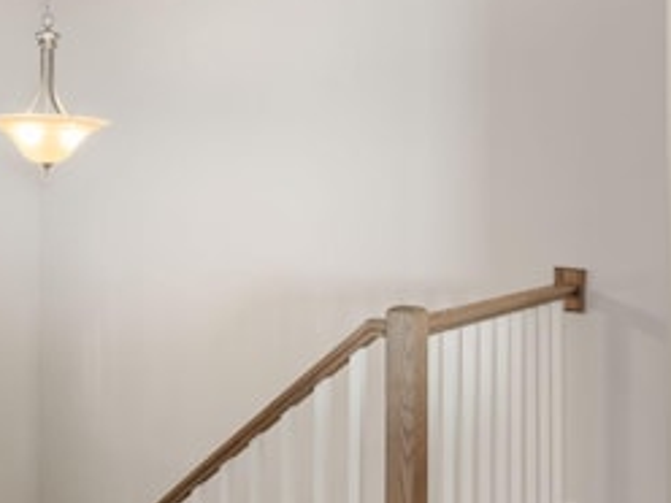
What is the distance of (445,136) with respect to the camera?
134 inches

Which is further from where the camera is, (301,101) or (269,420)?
(301,101)

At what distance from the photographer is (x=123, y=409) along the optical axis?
4.52 meters

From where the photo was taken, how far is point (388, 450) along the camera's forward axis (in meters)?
2.19

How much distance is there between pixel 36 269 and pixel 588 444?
3172 mm

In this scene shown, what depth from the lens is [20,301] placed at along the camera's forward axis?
4744mm

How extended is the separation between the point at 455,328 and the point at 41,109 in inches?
79.1

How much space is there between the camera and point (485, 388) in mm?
2574

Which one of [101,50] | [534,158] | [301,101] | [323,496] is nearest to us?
[323,496]

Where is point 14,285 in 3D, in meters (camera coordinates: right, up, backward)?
(-1.86, -0.20, -4.71)

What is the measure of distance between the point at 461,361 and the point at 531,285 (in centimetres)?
88

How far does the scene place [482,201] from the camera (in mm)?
3327

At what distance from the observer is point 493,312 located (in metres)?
2.56

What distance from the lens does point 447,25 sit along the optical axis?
3379 millimetres

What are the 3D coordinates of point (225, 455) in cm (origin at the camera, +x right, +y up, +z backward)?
(-34, -61, -256)

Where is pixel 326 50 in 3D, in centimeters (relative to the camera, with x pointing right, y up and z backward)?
(-5, 90, -372)

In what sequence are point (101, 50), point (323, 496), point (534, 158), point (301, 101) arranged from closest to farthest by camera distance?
point (323, 496) → point (534, 158) → point (301, 101) → point (101, 50)

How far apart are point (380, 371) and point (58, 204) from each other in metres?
2.31

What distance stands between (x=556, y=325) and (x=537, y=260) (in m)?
0.31

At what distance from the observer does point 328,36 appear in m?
3.71

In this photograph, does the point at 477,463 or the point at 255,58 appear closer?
the point at 477,463

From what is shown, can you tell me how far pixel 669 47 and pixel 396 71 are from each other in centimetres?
102
